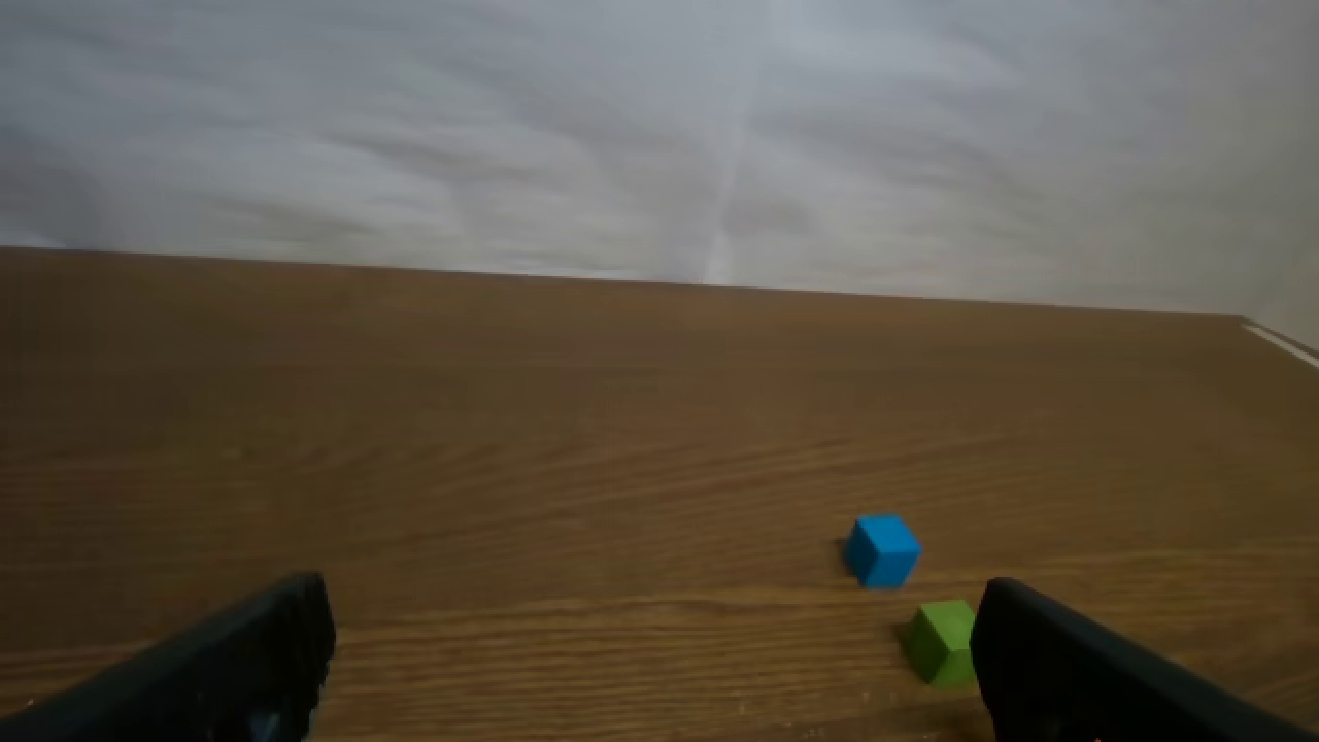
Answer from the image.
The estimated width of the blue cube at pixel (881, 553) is 40 millimetres.
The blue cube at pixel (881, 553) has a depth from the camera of 348 millimetres.
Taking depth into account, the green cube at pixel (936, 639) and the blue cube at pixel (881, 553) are 50 millimetres apart.
